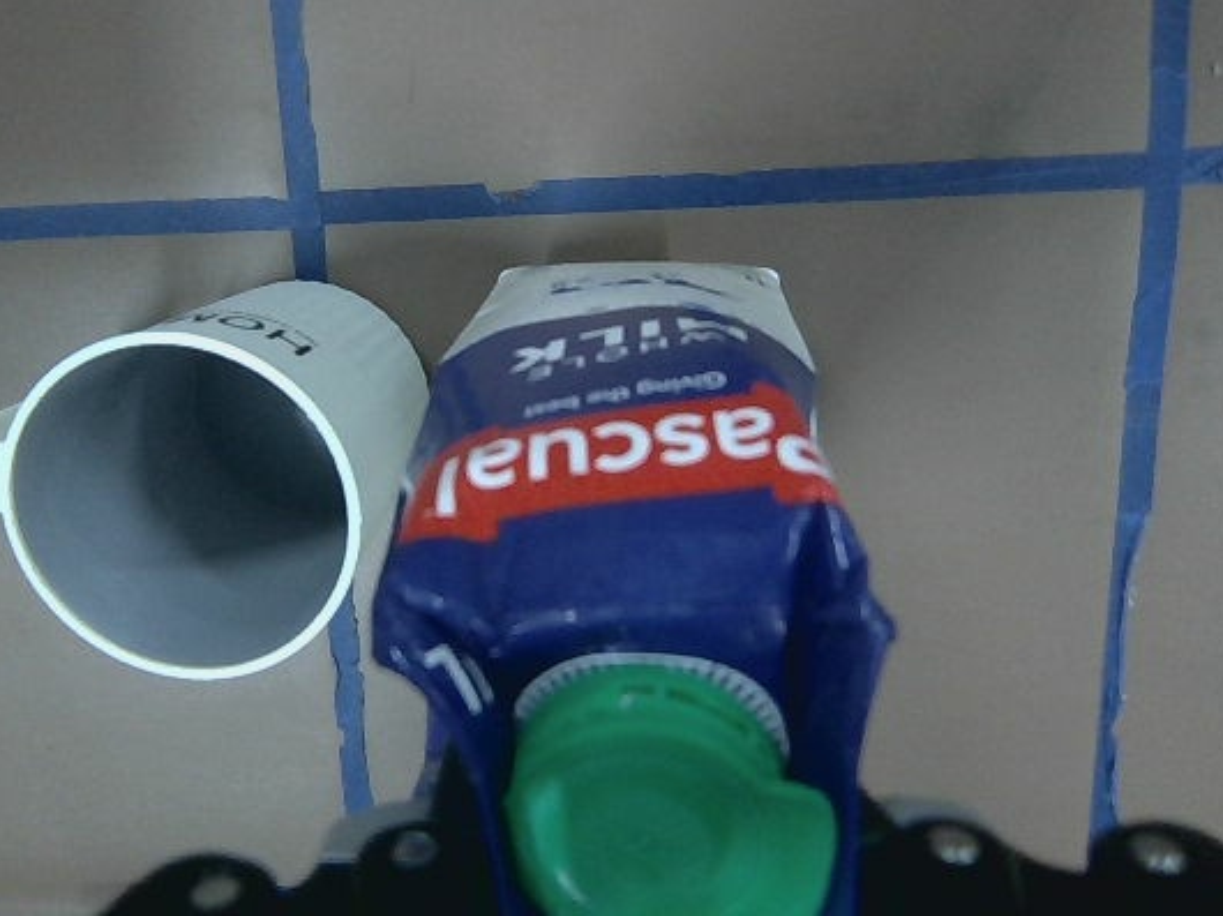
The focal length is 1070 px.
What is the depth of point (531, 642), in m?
0.118
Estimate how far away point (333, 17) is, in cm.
30.5
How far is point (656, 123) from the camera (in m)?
0.305
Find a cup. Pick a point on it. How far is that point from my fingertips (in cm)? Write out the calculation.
Where the fingertips would meet: pixel (618, 748), depth ≈ 16.0 cm
Cup: pixel (190, 476), depth ≈ 32.3 cm
Ahead = object depth − fingertip depth = 32.3 − 16.0 = 16.3 cm
Right of the fingertips ≈ -11.7 cm
Down from the fingertips ≈ -2.3 cm
Distance = √(ahead² + right² + down²) = √(16.3² + (-11.7)² + (-2.3)²) = 20.2 cm
